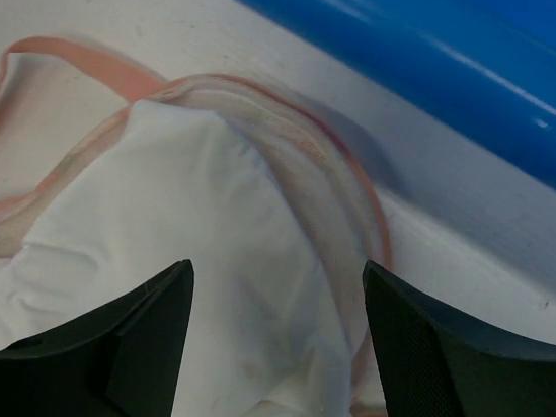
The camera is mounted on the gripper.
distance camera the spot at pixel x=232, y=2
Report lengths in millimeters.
The camera is 194 millimeters from the spot at pixel x=232, y=2.
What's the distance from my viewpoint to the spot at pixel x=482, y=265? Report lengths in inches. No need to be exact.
Roughly 7 inches.
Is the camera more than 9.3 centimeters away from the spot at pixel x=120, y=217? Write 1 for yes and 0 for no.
1
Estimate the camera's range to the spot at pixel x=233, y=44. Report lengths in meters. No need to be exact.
Roughly 0.20 meters from the viewpoint.
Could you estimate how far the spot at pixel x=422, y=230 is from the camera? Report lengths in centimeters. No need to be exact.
Maybe 18 centimeters.
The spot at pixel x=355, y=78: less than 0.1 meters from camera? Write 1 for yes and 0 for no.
0
